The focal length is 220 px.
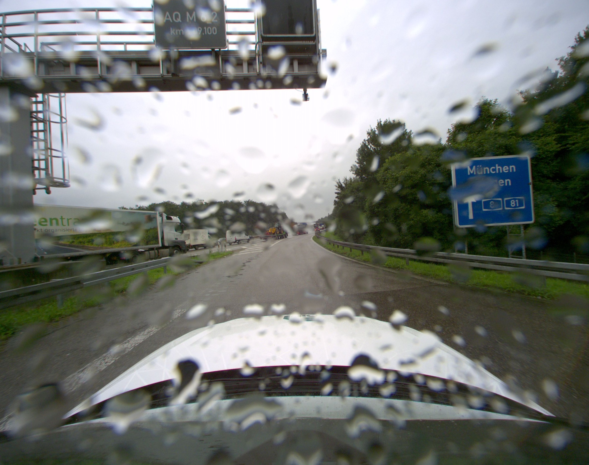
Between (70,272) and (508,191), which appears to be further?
(508,191)

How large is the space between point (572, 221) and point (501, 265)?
56.2 ft

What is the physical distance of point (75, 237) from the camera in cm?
1267

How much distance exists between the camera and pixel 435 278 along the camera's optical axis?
21.6 feet

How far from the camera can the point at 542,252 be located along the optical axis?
1677 cm

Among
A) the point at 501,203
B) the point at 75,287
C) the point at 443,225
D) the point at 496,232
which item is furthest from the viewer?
the point at 443,225

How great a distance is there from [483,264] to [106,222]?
62.9ft

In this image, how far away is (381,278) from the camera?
267 inches

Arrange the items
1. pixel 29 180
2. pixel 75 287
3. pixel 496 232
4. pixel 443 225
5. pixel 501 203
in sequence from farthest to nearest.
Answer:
1. pixel 443 225
2. pixel 496 232
3. pixel 501 203
4. pixel 29 180
5. pixel 75 287

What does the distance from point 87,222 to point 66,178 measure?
8452 mm

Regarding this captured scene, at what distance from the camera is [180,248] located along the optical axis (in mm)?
19990

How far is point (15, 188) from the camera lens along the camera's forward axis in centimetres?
569

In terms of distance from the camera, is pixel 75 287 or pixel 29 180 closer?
pixel 75 287

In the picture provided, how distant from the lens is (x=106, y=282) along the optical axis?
20.8 ft

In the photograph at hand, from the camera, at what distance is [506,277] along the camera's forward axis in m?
6.11

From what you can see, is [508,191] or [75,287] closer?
[75,287]

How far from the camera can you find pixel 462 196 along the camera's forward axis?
734 cm

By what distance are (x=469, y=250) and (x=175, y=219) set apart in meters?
21.7

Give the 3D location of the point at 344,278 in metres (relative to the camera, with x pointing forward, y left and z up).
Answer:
(7.01, -1.47, -1.49)

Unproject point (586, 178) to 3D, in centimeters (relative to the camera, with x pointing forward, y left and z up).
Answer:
(1448, -1891, 344)

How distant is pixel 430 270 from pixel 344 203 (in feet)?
79.0

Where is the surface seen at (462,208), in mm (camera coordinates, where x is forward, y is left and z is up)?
(7331, -5469, 758)

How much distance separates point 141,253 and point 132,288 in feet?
37.8
